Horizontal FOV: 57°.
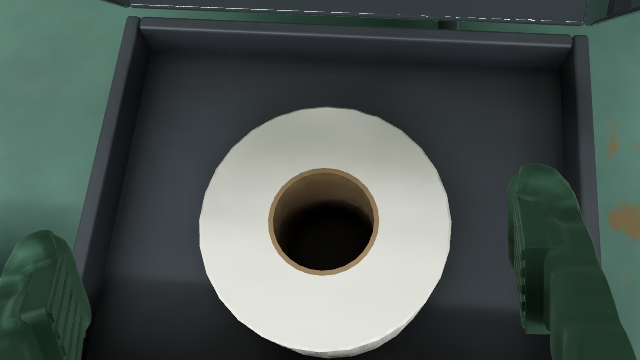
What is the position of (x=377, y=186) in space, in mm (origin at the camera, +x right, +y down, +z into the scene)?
(23, 3, 236)

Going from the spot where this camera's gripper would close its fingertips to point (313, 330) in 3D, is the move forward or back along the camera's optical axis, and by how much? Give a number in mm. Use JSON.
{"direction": "forward", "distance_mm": 44}

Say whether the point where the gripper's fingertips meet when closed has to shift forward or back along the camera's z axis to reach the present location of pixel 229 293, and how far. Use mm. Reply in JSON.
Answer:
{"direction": "forward", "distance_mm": 51}

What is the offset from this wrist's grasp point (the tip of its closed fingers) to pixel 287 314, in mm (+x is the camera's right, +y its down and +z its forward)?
(-4, 31, 47)

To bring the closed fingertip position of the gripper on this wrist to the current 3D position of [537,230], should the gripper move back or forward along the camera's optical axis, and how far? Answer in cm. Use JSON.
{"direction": "back", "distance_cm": 3.7}

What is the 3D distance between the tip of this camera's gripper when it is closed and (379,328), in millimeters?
63

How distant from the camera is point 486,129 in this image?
0.305m

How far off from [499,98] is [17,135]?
33.0 centimetres

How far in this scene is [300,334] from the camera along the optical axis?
22.0 centimetres

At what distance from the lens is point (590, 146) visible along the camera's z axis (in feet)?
0.903

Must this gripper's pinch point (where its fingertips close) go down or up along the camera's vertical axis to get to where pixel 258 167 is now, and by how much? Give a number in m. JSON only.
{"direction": "up", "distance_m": 0.024}

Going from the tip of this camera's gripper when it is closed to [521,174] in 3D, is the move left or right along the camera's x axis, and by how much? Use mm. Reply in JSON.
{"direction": "right", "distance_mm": 62}

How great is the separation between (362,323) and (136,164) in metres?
0.159

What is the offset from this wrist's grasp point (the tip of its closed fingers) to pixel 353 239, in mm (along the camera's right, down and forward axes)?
(24, 10, 116)

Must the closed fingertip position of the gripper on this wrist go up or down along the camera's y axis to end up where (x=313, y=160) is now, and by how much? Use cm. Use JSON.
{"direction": "up", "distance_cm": 2.7}

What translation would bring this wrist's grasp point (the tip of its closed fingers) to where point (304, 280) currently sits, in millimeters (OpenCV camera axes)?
(2, 19, 51)

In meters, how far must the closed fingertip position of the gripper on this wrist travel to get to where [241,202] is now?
0.068

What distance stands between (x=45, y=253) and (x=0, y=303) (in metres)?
0.018

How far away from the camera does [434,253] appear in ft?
0.742

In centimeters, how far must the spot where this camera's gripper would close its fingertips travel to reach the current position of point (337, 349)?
6.2
